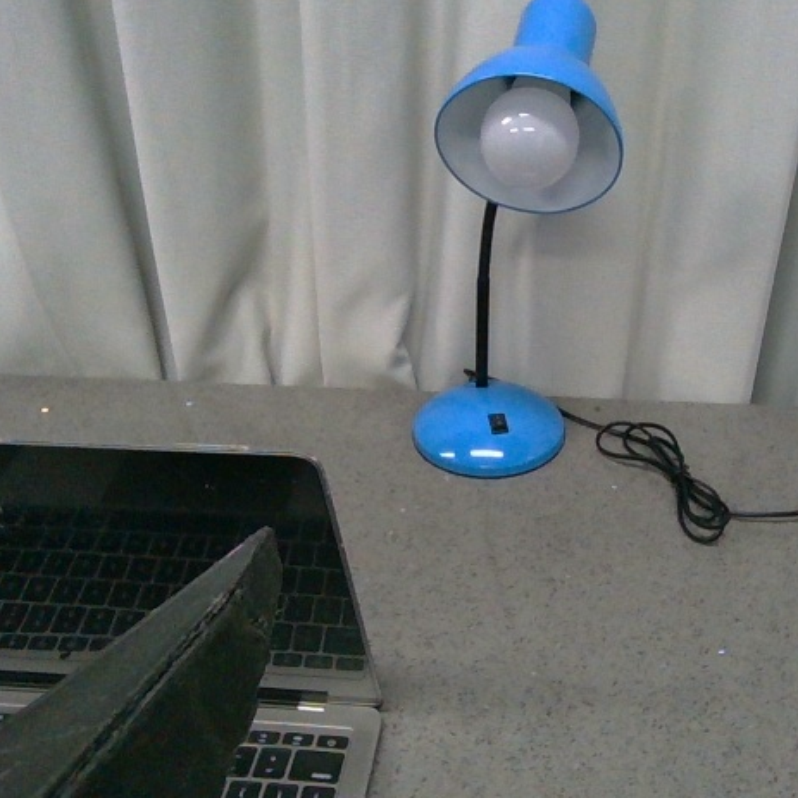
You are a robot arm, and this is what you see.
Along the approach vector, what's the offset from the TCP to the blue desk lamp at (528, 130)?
Approx. 34 cm.

